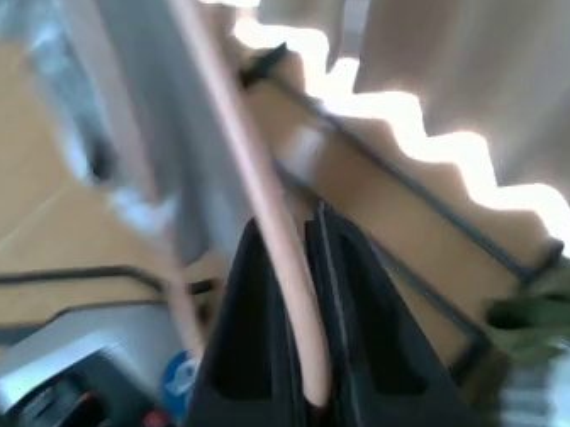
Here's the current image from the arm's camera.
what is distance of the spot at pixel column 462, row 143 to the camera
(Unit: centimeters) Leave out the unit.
114.3
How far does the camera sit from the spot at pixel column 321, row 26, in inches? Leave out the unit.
44.5
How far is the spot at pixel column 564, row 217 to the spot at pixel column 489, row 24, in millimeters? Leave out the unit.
402
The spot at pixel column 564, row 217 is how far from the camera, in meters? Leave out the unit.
1.053
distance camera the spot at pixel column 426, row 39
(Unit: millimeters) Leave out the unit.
995
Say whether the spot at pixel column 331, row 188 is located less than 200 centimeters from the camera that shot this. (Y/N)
Y
